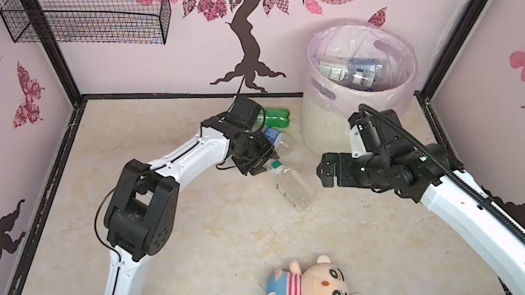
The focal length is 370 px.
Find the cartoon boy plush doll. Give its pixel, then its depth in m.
(319, 293), 0.763 m
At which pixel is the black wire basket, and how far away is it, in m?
(125, 3), 0.967 m
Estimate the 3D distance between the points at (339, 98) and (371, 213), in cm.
33.3
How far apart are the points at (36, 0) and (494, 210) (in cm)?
108.7
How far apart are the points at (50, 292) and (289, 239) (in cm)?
56.7
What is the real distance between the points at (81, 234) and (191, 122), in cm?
44.9
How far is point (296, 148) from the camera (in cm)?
108.4
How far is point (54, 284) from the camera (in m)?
0.858
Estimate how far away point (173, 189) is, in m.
0.547
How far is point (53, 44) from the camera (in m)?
1.072
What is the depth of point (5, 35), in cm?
85.6
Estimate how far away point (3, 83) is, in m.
0.872
